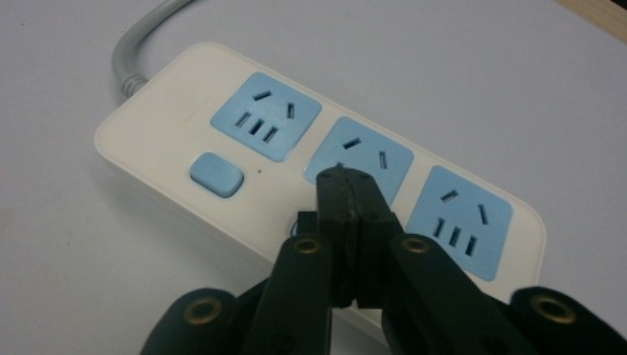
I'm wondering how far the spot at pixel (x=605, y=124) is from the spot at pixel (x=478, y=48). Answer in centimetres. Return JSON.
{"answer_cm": 8.7}
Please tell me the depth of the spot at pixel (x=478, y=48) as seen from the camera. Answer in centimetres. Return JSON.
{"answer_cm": 20.9}
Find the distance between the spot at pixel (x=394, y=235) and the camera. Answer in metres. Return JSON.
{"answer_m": 0.074}
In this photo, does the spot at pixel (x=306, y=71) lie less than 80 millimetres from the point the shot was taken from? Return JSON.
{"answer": false}
